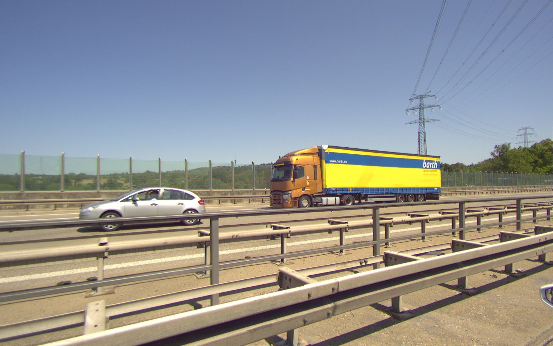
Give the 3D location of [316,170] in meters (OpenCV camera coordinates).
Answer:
(2.50, -0.28, 18.43)

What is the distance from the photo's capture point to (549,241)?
14.2 ft

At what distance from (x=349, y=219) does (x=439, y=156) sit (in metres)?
24.1

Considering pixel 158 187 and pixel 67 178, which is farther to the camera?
pixel 158 187

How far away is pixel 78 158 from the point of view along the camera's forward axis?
63.2ft

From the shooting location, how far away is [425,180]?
24.7 meters

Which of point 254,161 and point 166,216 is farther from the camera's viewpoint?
point 254,161

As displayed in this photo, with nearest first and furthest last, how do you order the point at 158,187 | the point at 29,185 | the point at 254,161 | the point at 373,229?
1. the point at 373,229
2. the point at 29,185
3. the point at 158,187
4. the point at 254,161

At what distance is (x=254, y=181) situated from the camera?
25827 mm

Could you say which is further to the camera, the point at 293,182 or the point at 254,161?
the point at 254,161

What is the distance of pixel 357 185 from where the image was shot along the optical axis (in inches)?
806

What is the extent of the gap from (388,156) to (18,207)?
25.3 m

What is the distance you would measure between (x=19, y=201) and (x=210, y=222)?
13991 millimetres

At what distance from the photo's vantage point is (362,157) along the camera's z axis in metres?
20.9

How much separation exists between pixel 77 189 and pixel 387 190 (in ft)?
73.0

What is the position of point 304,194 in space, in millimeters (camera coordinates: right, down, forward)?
(1653, 1221, 18554)

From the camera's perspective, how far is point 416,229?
8.67 metres

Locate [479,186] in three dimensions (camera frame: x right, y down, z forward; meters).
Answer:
(33.73, 1.82, 47.56)

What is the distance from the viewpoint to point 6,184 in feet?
57.0

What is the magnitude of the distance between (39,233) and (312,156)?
14.3m

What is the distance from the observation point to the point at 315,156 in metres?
19.0

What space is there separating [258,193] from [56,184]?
14321mm

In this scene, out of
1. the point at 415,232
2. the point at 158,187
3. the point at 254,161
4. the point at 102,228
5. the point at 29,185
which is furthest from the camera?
the point at 254,161
